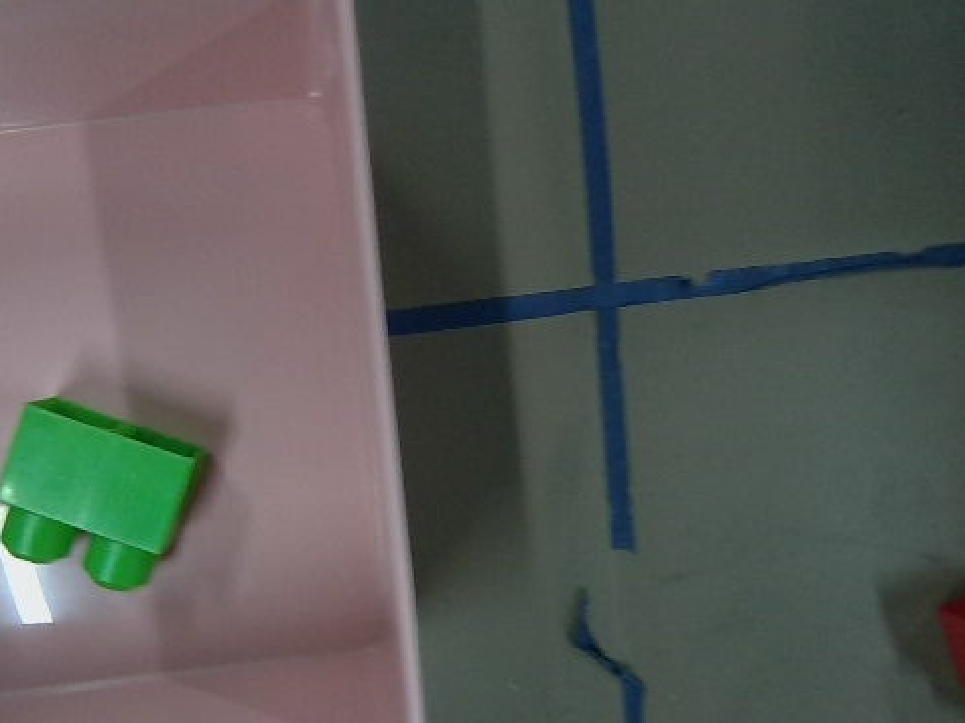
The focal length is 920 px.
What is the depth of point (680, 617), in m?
0.38
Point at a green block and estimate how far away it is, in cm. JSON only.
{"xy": [111, 479], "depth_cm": 33.1}
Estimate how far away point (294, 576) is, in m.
0.37
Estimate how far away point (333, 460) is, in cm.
36.6
